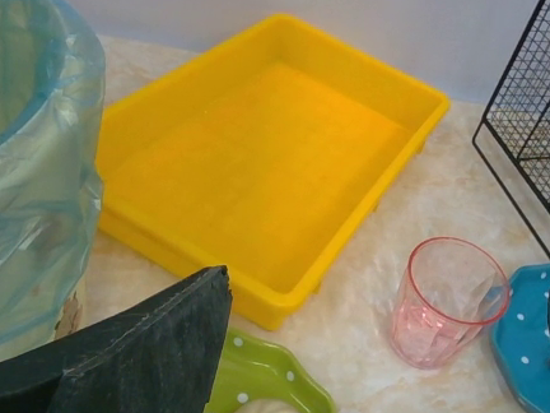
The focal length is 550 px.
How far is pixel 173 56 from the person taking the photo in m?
0.71

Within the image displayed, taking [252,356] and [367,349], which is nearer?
[252,356]

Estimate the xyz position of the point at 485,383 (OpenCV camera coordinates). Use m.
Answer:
(0.180, 0.152, 0.447)

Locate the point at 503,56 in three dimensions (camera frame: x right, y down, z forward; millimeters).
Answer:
(318, -211, 728)

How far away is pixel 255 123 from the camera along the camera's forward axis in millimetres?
637

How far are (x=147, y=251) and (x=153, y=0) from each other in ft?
1.21

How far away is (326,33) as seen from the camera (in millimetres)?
684

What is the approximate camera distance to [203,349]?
13.5cm

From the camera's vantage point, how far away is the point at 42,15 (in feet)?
0.93

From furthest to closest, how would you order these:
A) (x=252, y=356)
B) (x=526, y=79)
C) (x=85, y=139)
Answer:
(x=526, y=79) → (x=252, y=356) → (x=85, y=139)

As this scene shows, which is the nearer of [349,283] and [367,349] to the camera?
[367,349]

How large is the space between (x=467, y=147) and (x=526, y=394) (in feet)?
1.13

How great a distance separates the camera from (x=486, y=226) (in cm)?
58.1

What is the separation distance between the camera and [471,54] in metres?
0.73

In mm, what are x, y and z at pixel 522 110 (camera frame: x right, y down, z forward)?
(363, -143, 761)

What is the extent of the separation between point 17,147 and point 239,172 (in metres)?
0.36

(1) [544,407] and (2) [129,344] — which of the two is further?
(1) [544,407]

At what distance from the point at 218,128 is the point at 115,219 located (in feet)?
0.65

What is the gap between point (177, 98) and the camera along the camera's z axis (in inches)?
23.11

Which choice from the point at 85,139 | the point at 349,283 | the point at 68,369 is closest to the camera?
the point at 68,369

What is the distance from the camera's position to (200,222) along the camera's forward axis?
527 millimetres

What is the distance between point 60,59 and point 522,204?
529 mm

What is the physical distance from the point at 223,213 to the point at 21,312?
0.936 ft
